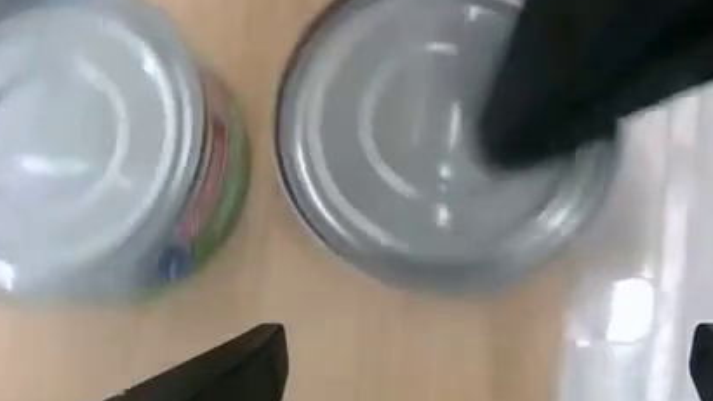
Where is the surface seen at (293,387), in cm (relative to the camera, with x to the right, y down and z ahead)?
(-1.8, 5.3, 16.0)

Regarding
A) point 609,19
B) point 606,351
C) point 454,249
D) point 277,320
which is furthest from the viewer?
point 606,351

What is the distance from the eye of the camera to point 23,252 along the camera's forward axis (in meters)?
0.14

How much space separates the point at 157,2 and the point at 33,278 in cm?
9.9

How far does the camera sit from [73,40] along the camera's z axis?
15.1 centimetres

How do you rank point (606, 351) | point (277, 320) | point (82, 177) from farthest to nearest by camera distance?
1. point (606, 351)
2. point (277, 320)
3. point (82, 177)

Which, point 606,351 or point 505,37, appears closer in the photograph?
point 505,37

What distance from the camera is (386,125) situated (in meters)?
0.13

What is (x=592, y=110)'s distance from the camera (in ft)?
0.35

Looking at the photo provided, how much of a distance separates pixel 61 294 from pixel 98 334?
3.9cm

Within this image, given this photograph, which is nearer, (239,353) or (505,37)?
(239,353)

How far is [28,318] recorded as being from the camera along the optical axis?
0.18 metres

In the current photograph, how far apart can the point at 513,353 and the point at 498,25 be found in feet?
0.28

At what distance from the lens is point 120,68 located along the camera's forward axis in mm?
147

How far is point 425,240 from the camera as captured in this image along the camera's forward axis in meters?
0.12

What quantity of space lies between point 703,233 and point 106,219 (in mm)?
282

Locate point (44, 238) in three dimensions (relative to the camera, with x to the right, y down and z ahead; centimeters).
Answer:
(-7.1, 0.9, 14.1)

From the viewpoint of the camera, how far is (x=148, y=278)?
153 mm

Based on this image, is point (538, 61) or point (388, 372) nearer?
point (538, 61)

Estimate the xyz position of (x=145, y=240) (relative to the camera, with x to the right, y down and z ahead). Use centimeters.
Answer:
(-4.9, 1.0, 14.1)

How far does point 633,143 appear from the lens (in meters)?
0.30

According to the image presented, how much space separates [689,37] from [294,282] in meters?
0.12
